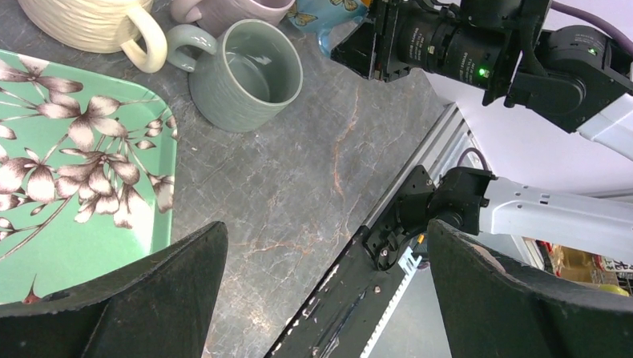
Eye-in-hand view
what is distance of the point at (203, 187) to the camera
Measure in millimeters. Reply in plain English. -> The camera sees the point at (203, 187) at a depth of 379 millimeters.
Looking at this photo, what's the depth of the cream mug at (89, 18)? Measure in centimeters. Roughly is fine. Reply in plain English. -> The cream mug at (89, 18) is at a depth of 29 centimeters.
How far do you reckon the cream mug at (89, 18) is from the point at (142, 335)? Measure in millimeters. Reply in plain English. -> The vector from the cream mug at (89, 18) to the point at (142, 335) has a length of 299 millimeters.
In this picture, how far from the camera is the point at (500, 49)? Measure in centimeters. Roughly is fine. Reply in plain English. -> The depth of the point at (500, 49) is 30 centimeters.
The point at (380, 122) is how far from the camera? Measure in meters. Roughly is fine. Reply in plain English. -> The estimated depth of the point at (380, 122) from the camera is 0.57 meters.
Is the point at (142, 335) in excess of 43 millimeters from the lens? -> yes
